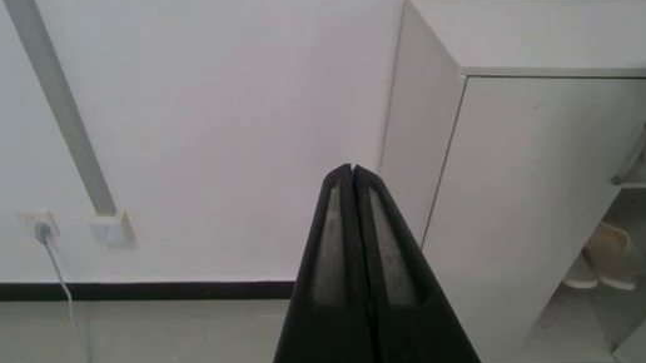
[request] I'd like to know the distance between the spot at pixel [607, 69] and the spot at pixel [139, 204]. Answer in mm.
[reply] 774 mm
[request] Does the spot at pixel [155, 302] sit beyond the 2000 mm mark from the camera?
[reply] no
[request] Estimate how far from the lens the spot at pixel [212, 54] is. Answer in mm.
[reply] 633 mm
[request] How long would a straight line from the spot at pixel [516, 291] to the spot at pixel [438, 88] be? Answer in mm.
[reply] 361 mm
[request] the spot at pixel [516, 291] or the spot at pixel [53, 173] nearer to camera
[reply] the spot at pixel [516, 291]
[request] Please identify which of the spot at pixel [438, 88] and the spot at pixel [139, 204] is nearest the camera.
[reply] the spot at pixel [438, 88]
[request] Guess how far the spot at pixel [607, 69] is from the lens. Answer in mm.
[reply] 390 mm
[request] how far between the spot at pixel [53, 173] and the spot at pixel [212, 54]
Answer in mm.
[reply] 398 mm
